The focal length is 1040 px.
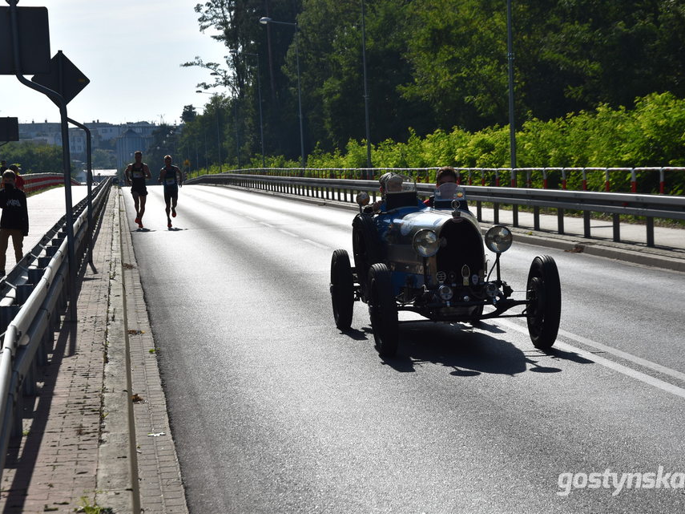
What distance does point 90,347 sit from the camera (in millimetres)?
8426

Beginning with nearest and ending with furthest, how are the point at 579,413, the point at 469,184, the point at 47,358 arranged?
1. the point at 579,413
2. the point at 47,358
3. the point at 469,184

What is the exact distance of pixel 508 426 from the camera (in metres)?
6.28

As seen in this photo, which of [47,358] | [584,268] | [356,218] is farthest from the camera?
[584,268]

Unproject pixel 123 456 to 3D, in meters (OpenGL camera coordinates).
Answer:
(-1.11, -1.01, -5.28)

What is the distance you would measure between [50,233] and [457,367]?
605 centimetres

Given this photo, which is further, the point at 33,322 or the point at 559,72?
the point at 559,72

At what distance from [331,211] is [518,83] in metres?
28.2

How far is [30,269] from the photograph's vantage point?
27.2ft

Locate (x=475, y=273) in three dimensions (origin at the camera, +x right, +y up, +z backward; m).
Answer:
(1.15, -0.14, -8.96)

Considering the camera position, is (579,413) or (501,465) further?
(579,413)

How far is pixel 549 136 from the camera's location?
3152cm

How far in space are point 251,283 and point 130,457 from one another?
30.5 ft

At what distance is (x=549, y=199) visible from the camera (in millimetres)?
20461

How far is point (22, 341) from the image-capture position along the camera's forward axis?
578cm

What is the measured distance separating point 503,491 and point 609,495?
1.65 feet

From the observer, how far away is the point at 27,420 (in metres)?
6.03

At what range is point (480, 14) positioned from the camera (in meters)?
63.4

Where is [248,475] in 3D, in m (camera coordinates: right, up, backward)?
(-0.50, -1.16, -5.52)

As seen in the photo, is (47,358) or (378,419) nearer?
(378,419)

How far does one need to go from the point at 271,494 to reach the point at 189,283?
9.86 meters

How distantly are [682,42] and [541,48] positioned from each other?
1163cm

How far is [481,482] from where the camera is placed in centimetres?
523
